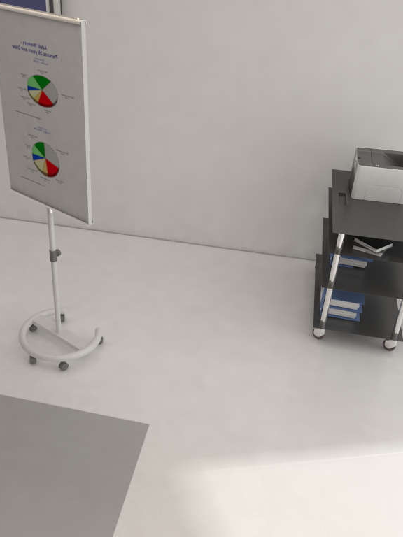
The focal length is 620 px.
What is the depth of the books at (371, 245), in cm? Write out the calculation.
Edge pixels: (354, 240), (392, 246)
Actual span ≈ 23.9 cm
Apparent span = sqrt((392 - 354)^2 + (246 - 240)^2) = 38 px
Depth = focal length * actual span / apparent span = 620 * 23.9 / 38 = 389.9 cm
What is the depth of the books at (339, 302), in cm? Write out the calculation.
Edge pixels: (320, 301), (362, 308)
Actual span ≈ 29.6 cm
Apparent span = sqrt((362 - 320)^2 + (308 - 301)^2) = 43 px
Depth = focal length * actual span / apparent span = 620 * 29.6 / 43 = 426.8 cm
